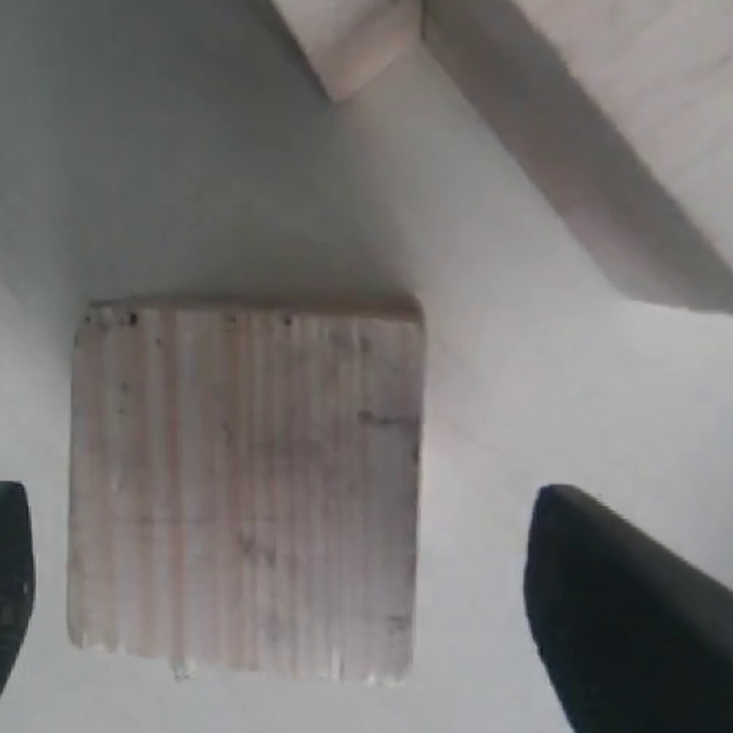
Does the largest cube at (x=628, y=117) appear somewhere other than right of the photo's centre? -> no
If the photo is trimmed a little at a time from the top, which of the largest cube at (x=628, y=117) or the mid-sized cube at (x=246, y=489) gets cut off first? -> the largest cube
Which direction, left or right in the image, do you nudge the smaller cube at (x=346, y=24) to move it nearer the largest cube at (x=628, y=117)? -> right
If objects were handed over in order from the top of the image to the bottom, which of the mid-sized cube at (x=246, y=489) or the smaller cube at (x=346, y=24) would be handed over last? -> the mid-sized cube
